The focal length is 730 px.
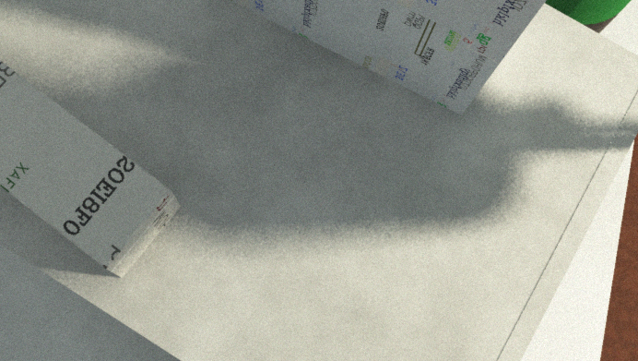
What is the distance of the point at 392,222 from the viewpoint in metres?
0.37

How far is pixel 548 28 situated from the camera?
1.317ft

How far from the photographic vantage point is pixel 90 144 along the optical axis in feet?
1.09

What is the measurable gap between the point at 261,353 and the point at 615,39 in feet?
1.45

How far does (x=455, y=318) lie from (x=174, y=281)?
0.14 m

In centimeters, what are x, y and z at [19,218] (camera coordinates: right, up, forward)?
(-14.9, -1.9, 36.0)

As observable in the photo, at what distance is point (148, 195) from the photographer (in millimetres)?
329

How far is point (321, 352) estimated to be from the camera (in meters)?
0.35

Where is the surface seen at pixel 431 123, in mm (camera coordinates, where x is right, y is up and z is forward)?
(60, 30, 384)

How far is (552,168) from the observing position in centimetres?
38.2

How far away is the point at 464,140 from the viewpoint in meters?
0.38

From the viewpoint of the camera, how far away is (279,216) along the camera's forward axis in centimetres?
36.7

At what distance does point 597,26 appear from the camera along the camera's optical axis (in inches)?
18.23

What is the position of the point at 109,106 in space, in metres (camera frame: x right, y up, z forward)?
(-0.109, 0.038, 0.376)

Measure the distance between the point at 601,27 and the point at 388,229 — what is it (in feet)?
0.71
